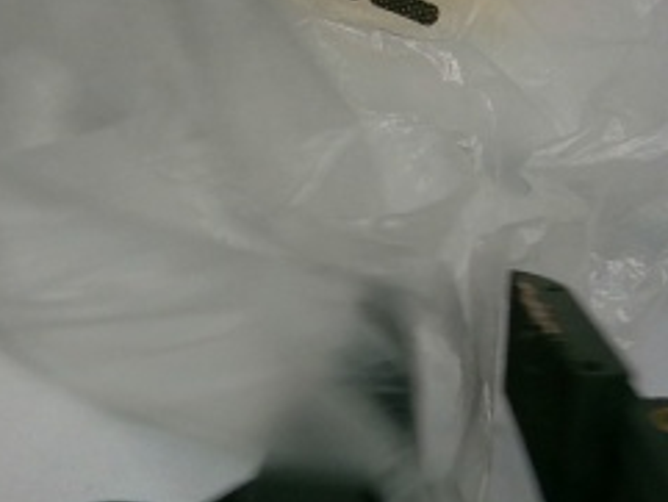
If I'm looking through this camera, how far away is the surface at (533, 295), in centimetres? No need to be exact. ~8 cm
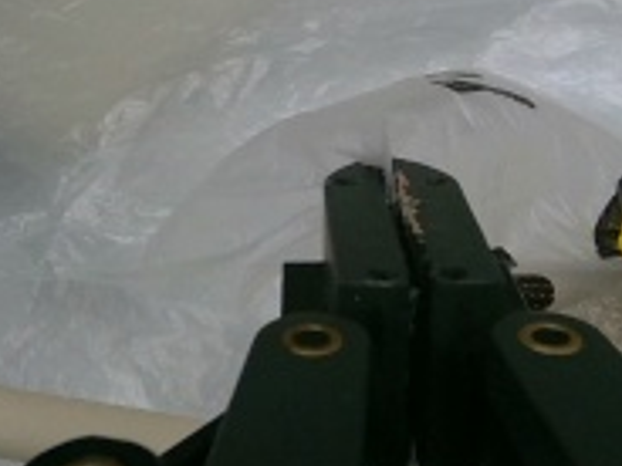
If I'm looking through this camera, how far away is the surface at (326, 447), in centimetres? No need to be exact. ~6 cm
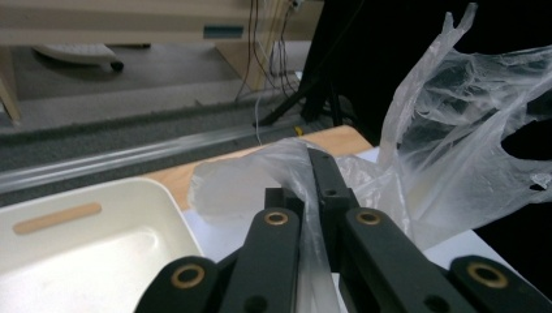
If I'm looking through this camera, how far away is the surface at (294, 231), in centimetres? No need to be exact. ~7 cm
